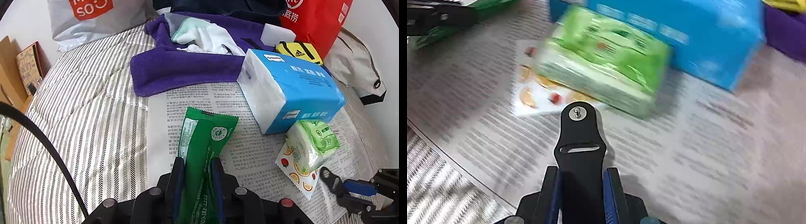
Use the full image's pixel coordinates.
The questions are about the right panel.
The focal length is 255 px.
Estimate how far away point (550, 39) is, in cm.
15.2
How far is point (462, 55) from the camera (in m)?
0.188
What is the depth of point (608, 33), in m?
0.148
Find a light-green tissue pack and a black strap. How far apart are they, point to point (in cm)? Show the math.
Light-green tissue pack: pixel (608, 56), depth: about 14.3 cm
Black strap: pixel (580, 135), depth: about 13.9 cm
Difference across the image: about 4.7 cm
Depth difference = 14.3 - 13.9 = 0.4 cm
Total distance = sqrt(difference across the image^2 + depth difference^2) = sqrt(4.7^2 + 0.4^2) = 4.7 cm
